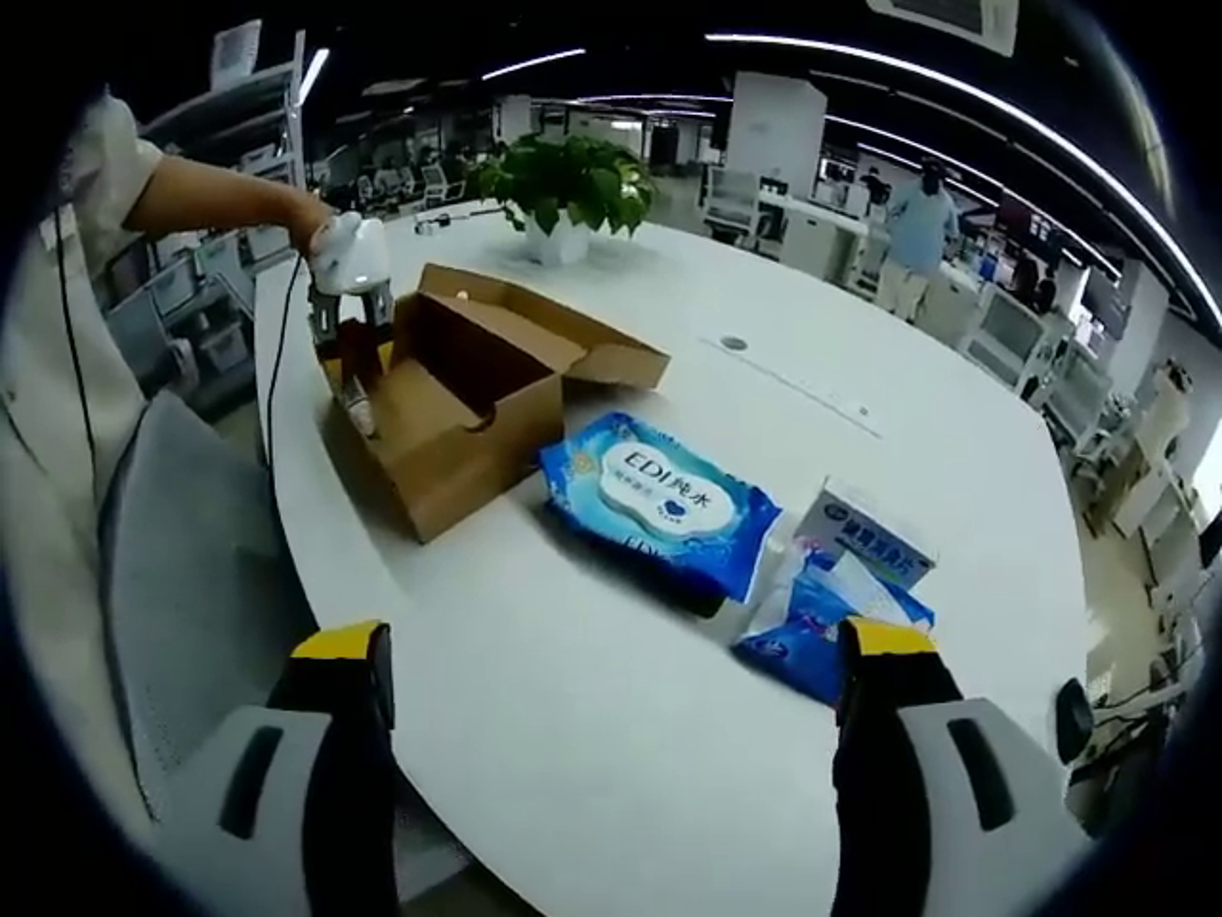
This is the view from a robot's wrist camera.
(1) In the real world, how long is the blue wipes pack located at (625,482), in mm? No need to be exact. Don't use digits.
Solution: one hundred seventy-three millimetres
(2) what is distance of the blue wipes pack located at (625,482) to the camera
Use mm. No need to be exact. Don't use digits.
Solution: three hundred millimetres
(3) Which of the two, the potted plant or the box located at (842,524), is further from the camera?
Solution: the potted plant
